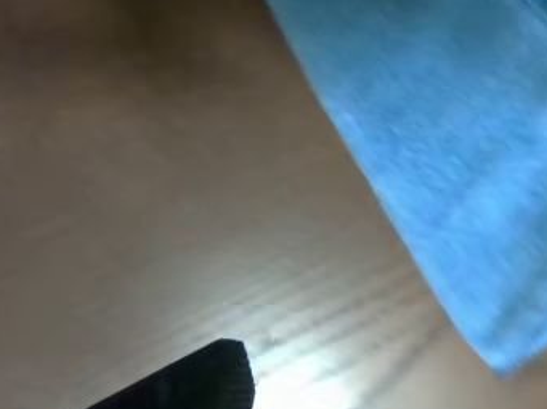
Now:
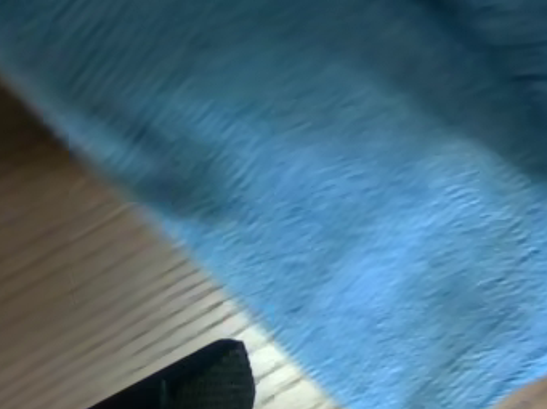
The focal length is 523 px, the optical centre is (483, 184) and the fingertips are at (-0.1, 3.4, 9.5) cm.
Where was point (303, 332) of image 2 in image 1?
[435, 244]
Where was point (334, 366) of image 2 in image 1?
[454, 273]
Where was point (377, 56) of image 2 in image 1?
[514, 40]
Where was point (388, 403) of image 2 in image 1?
[488, 310]
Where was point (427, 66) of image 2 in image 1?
[546, 49]
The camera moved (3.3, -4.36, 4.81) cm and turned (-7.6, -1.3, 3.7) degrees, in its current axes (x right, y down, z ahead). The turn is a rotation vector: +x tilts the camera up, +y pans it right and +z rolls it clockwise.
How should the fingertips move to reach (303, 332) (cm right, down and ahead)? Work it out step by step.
In image 1: (435, 244)
Lens distortion: small
Corrected for the turn = (435, 244) rotated by (7.6, 1.3, -3.7) degrees = (449, 177)
Parallax in y = 177 − 332 = -155 px
Pixels from centre = 177 − 184 = -7 px
Depth = (focal length × move down − pixels from centre × move ahead) / parallax = (523 × (-4.36) − (-7) × 4.81) / (-155) = (-2280.28 − (-33.67)) / (-155) = -2246.61 / (-155) = 14.5 cm
Right of the camera = (x − centre x) × depth / focal length = (303 − 483) × 14.5 / 523 = -5.0 cm
Down from the camera = (y − centre y) × depth / focal length = (332 − 184) × 14.5 / 523 = 4.1 cm
Offset = (right, down, depth) − fingertips = (-5.0, 4.1, 14.5) − (-0.1, 3.4, 9.5) = (-4.9, 0.7, 5.0) cm
Between the fingers? no
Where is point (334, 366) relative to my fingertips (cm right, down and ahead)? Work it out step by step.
In image 1: (454, 273)
Lens distortion: small
Corrected for the turn = (454, 273) rotated by (7.6, 1.3, -3.7) degrees = (470, 204)
Parallax in y = 204 − 366 = -162 px
Pixels from centre = 204 − 184 = 20 px
Depth = (focal length × move down − pixels from centre × move ahead) / parallax = (523 × (-4.36) − 20 × 4.81) / (-162) = (-2280.28 − 96.2) / (-162) = -2376.48 / (-162) = 14.7 cm
Right of the camera = (x − centre x) × depth / focal length = (334 − 483) × 14.7 / 523 = -4.2 cm
Down from the camera = (y − centre y) × depth / focal length = (366 − 184) × 14.7 / 523 = 5.1 cm
Offset = (right, down, depth) − fingertips = (-4.2, 5.1, 14.7) − (-0.1, 3.4, 9.5) = (-4.1, 1.7, 5.2) cm
Between the fingers? no
